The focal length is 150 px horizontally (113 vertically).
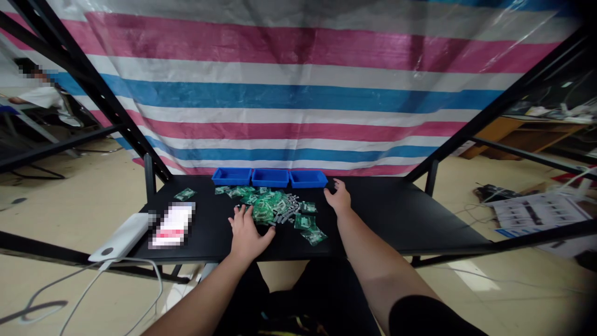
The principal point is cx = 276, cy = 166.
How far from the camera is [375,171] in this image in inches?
28.63

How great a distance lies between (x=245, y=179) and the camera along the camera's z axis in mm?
580

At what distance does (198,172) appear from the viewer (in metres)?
0.660

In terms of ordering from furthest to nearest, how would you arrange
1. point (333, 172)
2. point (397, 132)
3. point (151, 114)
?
point (333, 172) > point (397, 132) > point (151, 114)

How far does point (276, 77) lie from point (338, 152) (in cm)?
39.7

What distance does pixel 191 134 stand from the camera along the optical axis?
1.544 ft

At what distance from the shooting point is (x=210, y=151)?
549 millimetres

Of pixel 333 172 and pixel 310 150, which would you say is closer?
pixel 310 150

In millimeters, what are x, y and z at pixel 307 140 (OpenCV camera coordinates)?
(113, -128, 533)

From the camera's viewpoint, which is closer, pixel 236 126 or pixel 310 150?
pixel 236 126

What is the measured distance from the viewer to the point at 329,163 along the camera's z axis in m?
0.638

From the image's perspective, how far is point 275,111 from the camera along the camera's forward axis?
43.2 cm

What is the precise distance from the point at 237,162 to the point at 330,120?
1.328 feet

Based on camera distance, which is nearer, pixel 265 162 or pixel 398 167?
pixel 265 162

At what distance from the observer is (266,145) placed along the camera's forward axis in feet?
1.743

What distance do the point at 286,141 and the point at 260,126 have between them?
0.381ft

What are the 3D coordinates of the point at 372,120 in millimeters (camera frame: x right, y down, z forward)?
(313, -202, 479)

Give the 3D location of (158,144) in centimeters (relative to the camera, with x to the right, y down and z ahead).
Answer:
(-49.3, -12.8, 60.8)

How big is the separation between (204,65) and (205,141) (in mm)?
266

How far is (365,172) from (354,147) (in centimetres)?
25.5

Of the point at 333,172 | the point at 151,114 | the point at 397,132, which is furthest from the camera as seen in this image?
the point at 333,172

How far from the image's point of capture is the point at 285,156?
590mm

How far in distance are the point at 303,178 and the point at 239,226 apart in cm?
36.7
